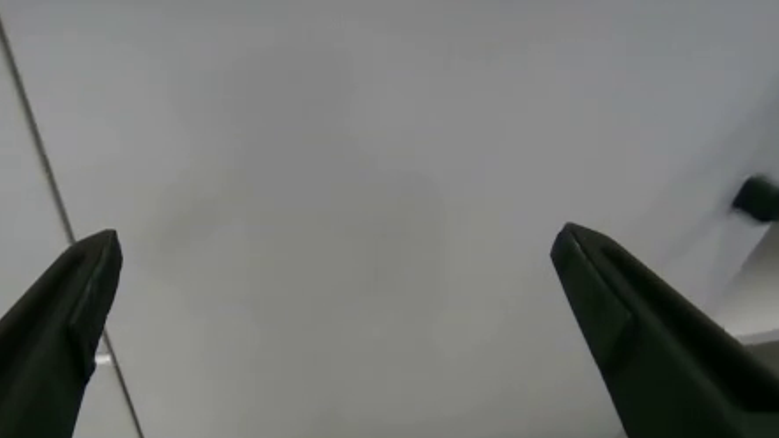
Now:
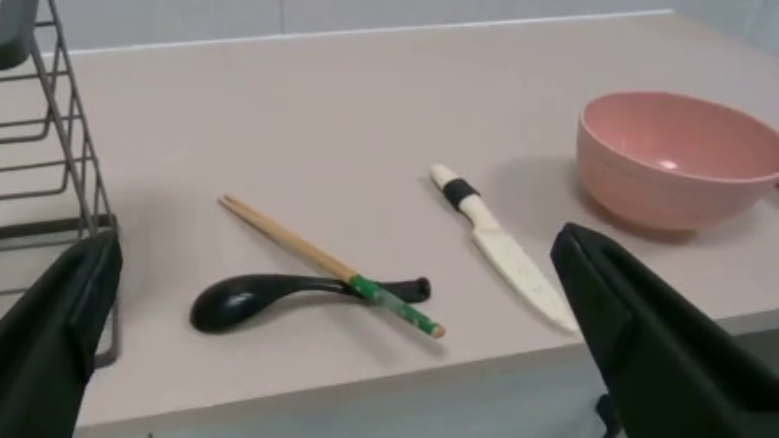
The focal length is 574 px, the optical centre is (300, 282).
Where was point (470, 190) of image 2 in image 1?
out of view
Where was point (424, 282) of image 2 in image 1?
out of view
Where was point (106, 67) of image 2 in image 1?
out of view
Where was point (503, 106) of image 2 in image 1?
out of view
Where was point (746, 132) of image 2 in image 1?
out of view
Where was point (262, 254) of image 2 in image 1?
out of view
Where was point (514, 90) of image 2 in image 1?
out of view
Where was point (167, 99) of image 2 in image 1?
out of view
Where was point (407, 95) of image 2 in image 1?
out of view
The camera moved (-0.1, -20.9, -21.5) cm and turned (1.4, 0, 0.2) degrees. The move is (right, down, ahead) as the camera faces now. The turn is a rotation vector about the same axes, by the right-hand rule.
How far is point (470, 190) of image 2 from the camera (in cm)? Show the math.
In image 1: out of view, so can't triangulate
Depth ≈ 47.7 cm
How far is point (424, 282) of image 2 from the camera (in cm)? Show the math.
In image 1: out of view, so can't triangulate
Depth ≈ 39.9 cm
